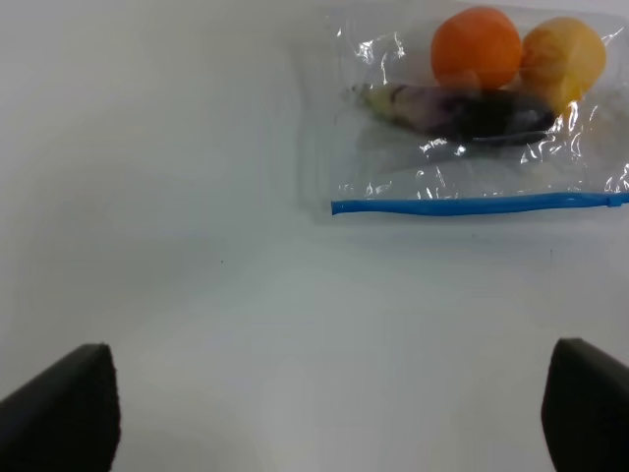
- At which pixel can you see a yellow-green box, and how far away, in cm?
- The camera can't see the yellow-green box from here.
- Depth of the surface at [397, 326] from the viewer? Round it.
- 41 cm.
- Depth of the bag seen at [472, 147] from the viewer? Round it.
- It's about 50 cm away.
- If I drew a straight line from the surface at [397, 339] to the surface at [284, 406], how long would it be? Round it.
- That's roughly 9 cm.
